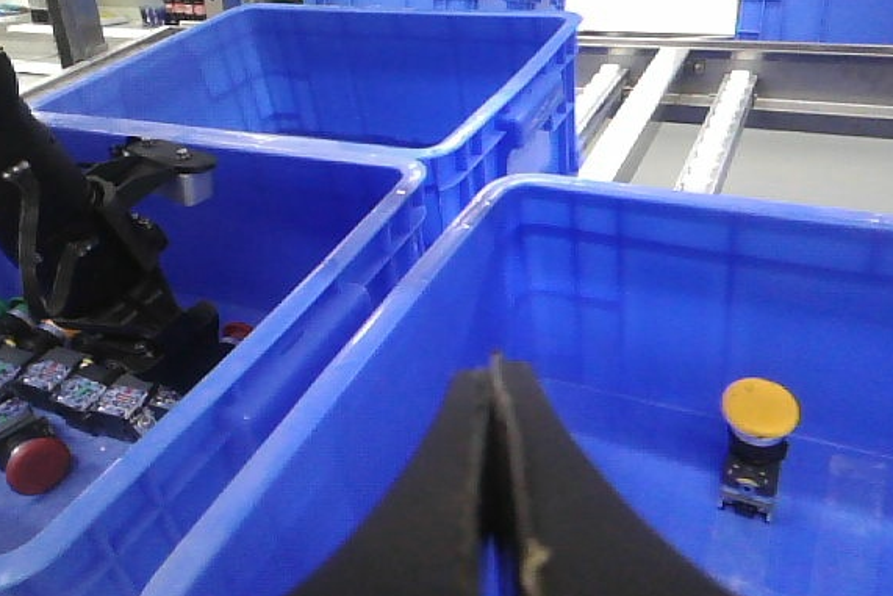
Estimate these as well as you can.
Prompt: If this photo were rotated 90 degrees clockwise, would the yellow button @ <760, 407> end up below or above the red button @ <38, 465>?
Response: below

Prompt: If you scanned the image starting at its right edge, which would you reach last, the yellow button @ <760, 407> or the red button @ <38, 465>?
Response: the red button

